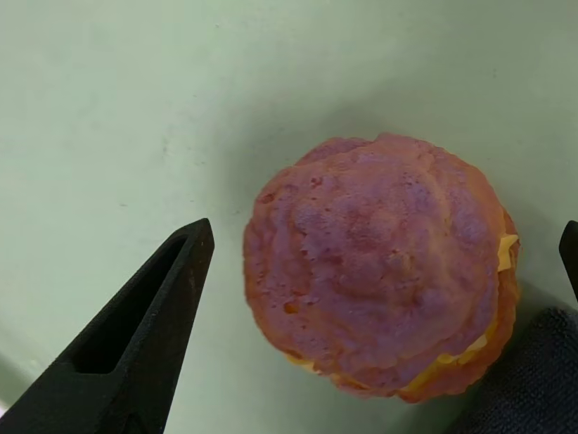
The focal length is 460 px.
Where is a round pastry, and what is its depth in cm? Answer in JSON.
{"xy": [377, 267], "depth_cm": 9.5}
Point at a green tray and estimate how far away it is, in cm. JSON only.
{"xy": [67, 106], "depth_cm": 16.4}
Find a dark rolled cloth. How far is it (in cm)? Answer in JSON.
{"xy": [524, 423], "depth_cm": 12.4}
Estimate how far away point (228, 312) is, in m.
0.168
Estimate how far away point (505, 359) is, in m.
0.136
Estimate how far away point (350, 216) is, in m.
0.097
